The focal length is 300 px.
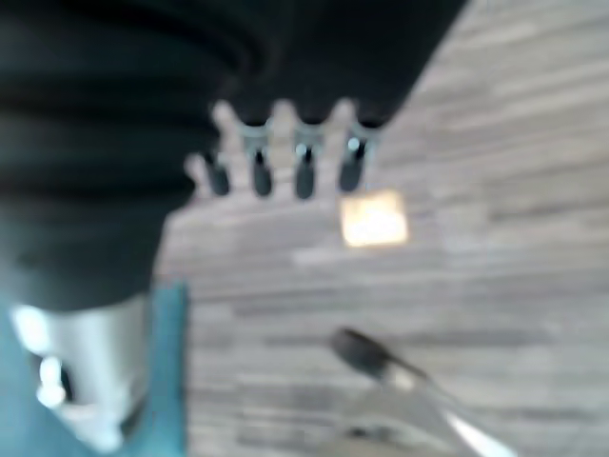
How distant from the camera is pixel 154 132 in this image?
0.063 metres

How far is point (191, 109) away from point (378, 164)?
1.850 feet

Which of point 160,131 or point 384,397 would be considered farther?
point 384,397

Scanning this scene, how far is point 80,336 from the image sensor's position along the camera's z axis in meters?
0.096

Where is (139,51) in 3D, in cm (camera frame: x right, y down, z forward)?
(-2.5, -3.2, 5.0)

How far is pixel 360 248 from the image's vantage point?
567 mm

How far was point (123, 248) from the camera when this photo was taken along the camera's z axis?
8.1 centimetres

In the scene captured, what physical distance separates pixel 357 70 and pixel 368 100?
13 mm

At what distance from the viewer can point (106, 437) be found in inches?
6.70

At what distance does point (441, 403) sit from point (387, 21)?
38.6 cm

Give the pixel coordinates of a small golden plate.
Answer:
[373, 216]

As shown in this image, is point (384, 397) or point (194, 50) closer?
point (194, 50)

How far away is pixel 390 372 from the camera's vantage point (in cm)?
51.0

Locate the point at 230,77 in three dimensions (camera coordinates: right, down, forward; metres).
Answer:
(-0.013, -0.036, 0.065)

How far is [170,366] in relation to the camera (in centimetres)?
62.4

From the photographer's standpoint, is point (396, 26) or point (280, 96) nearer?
point (396, 26)

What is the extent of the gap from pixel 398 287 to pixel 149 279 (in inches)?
19.89

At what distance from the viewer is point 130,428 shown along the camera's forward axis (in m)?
0.188
